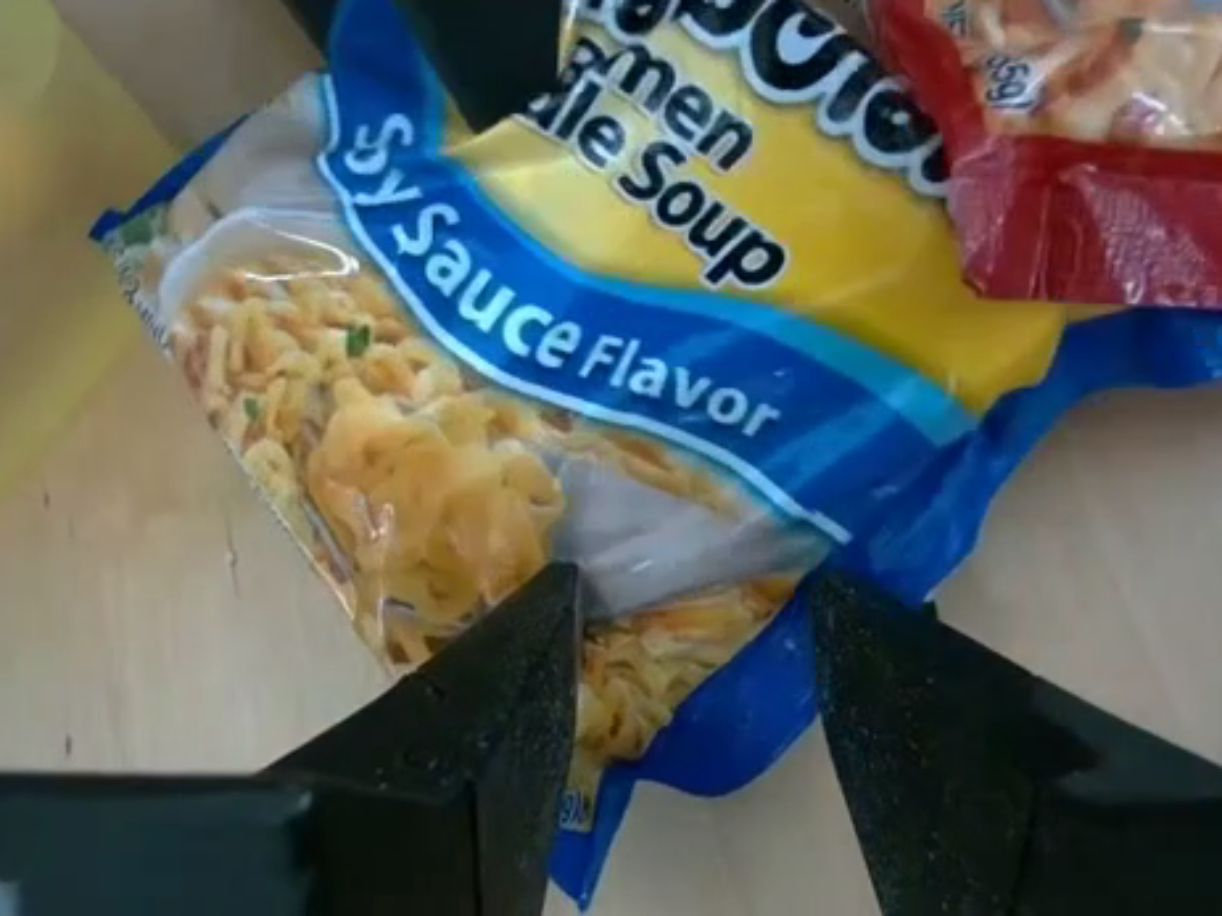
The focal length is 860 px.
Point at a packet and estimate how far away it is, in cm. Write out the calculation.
Position in the image: (595, 336)
Endpoints: (313, 561), (903, 91)
Span in pixels = sqrt((903 - 313)^2 + (561 - 91)^2) = 754 px
Real span ≈ 9.6 cm
Depth = focal length * real span / span in pixels = 860 * 9.6 / 754 = 10.9 cm
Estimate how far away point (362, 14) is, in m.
0.120
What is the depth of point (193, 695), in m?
0.139
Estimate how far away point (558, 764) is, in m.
0.088
